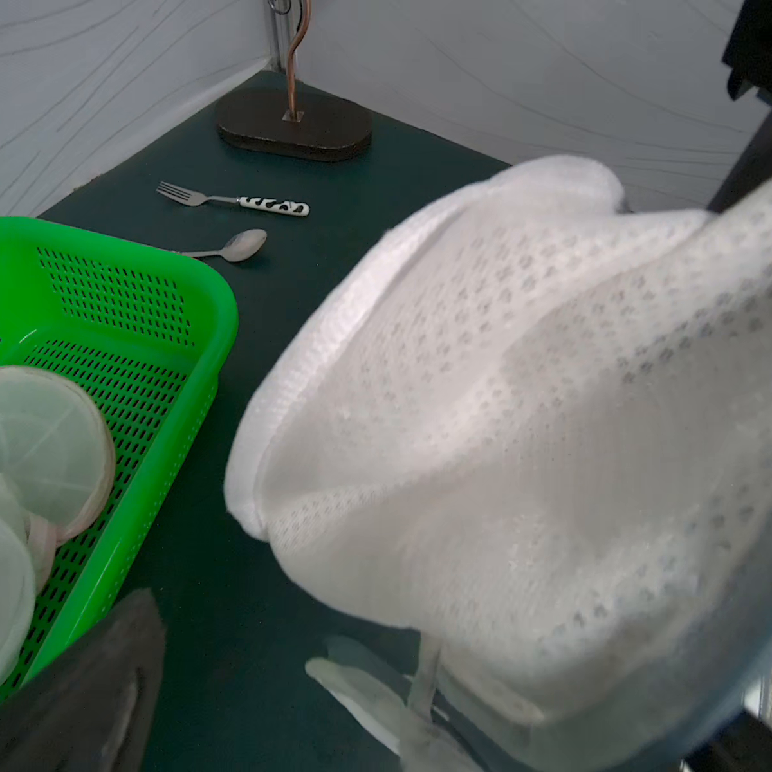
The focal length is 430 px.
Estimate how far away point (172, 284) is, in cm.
34.3
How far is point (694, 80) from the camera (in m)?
0.479
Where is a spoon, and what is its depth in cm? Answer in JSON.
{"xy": [244, 245], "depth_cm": 46.4}
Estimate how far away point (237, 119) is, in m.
0.587
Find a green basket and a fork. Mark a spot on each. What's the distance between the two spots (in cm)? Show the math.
Green basket: at (12, 291), depth ≈ 37.4 cm
Fork: at (188, 197), depth ≈ 51.8 cm
Gap in the image plane ≈ 15.9 cm
Depth gap = 51.8 − 37.4 = 14.4 cm
Straight-line distance = √(gap in the image plane² + depth gap²) = √(15.9² + 14.4²) = 21.5 cm
